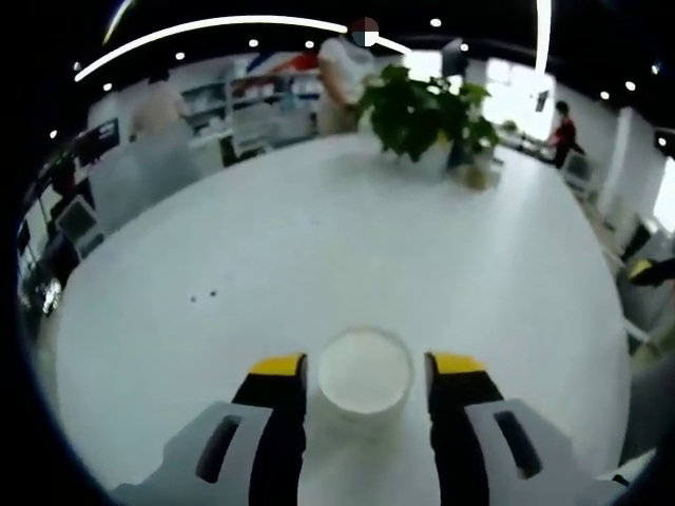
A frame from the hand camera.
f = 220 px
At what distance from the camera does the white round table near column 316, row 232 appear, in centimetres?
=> 34.6 cm
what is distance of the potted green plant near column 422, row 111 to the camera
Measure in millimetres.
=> 387 mm
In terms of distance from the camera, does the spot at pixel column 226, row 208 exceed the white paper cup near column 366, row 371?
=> yes
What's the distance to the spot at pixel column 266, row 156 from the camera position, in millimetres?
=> 754 mm
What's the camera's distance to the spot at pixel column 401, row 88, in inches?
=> 15.0 in
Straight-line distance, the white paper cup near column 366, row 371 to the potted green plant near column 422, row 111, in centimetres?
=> 48.1 cm
